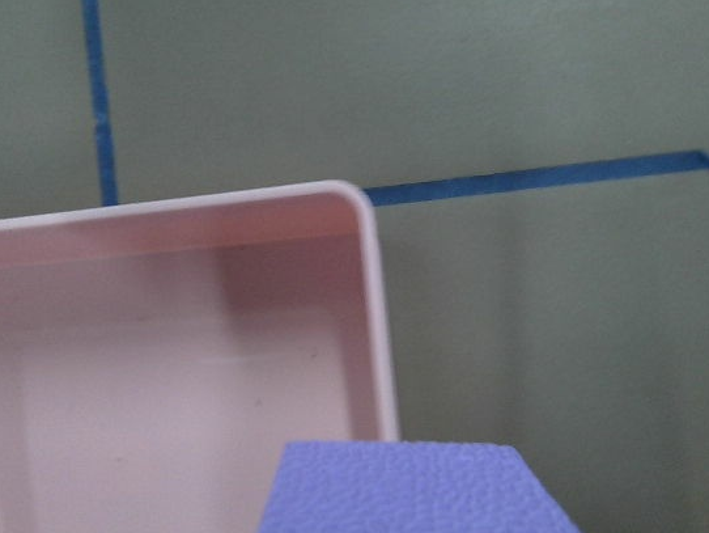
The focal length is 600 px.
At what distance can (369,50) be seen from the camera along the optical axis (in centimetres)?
31.7

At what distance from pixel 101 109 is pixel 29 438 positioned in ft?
0.623

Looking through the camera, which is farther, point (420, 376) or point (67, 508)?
point (67, 508)

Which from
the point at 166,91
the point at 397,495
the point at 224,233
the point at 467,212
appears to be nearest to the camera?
the point at 397,495

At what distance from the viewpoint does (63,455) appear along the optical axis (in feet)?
1.108

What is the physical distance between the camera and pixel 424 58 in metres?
0.313

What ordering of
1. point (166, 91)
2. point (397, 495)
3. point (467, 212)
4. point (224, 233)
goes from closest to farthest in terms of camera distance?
point (397, 495) → point (224, 233) → point (467, 212) → point (166, 91)

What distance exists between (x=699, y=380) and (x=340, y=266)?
0.183 metres

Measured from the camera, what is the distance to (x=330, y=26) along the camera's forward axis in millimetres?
321

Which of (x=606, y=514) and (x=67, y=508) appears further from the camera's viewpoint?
(x=67, y=508)

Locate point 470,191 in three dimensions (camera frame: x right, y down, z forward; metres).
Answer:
(0.059, -0.038, 0.310)

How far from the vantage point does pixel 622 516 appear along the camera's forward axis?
11.73 inches

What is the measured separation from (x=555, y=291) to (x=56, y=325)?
10.65 inches

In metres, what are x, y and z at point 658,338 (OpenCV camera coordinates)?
(0.148, 0.035, 0.296)

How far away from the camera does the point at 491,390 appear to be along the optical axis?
0.307 meters

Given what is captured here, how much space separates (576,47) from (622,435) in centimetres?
19.3

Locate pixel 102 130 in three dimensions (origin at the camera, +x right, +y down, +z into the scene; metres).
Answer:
(-0.142, -0.077, 0.339)

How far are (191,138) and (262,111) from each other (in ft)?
0.138

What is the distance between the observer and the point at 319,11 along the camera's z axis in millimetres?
321

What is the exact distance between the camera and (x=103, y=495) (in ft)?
1.095

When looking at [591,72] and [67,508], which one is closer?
[591,72]

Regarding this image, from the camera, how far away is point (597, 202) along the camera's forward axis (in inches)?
11.82

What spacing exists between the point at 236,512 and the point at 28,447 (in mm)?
126
